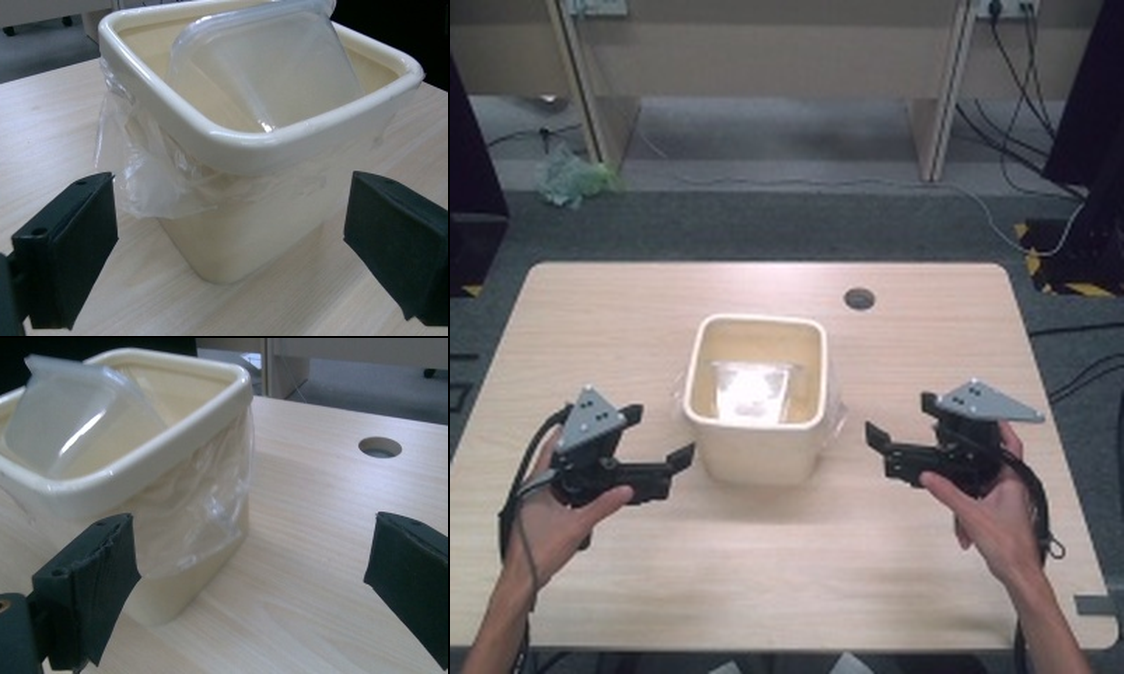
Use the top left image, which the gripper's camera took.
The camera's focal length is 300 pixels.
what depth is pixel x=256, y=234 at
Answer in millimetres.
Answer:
~190 millimetres
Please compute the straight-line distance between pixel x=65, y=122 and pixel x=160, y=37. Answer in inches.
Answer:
~7.8 inches
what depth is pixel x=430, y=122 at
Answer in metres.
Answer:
~0.418 metres
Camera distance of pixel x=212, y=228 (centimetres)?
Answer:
~17.4 centimetres
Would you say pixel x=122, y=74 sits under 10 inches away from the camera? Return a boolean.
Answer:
True
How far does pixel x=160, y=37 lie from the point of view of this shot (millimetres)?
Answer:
~224 millimetres
